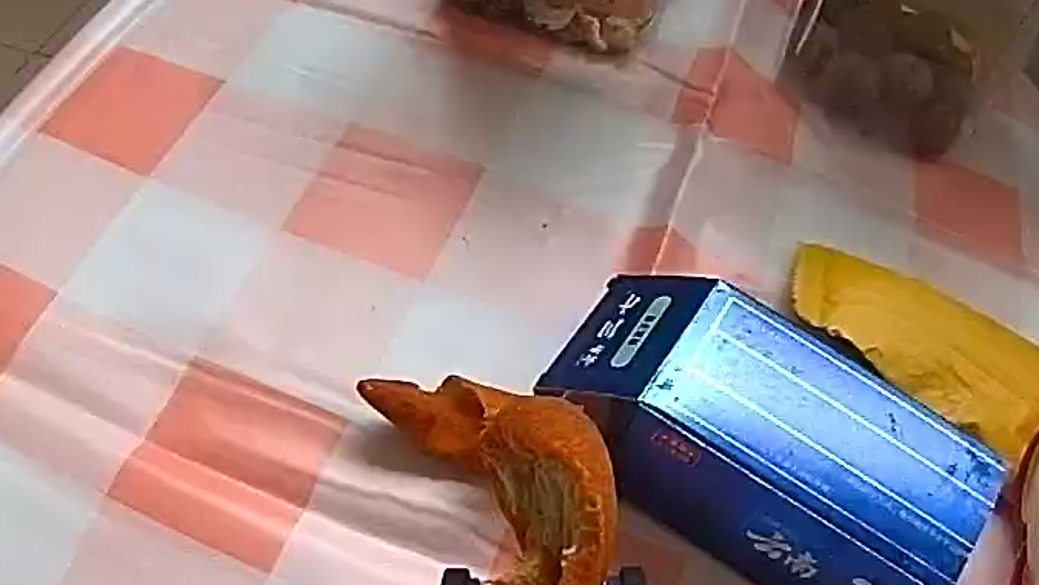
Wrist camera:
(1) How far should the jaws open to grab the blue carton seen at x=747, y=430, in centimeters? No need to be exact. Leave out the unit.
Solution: 7
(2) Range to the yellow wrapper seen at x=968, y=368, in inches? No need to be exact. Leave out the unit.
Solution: 12
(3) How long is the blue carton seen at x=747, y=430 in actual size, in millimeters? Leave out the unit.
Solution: 136
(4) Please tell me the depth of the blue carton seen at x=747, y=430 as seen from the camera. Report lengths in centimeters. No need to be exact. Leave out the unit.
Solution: 26
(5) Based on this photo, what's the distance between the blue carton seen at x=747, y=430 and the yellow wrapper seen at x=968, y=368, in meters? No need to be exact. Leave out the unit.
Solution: 0.11
